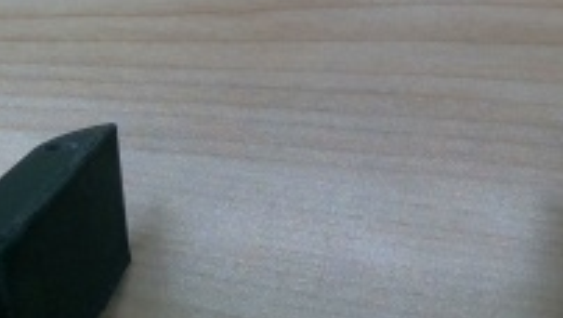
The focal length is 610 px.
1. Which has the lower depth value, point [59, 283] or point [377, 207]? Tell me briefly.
Point [59, 283].
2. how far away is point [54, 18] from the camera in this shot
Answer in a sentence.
Point [54, 18] sits about 13 centimeters away.
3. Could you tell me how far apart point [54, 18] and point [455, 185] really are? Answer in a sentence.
It's about 9 centimeters.
